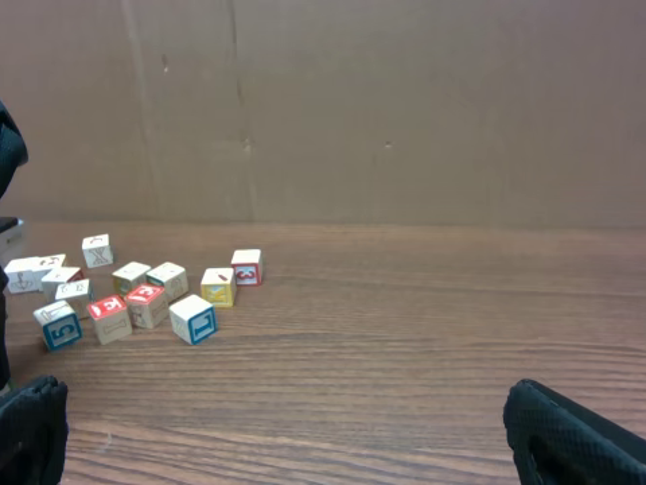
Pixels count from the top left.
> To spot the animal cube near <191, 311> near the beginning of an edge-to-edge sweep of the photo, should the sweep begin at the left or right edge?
left
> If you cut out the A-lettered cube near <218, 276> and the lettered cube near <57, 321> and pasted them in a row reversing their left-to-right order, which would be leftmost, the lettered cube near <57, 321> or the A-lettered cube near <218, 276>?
the A-lettered cube
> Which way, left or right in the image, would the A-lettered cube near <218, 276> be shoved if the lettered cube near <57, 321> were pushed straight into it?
right
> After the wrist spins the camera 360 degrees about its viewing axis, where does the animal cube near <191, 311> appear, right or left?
left
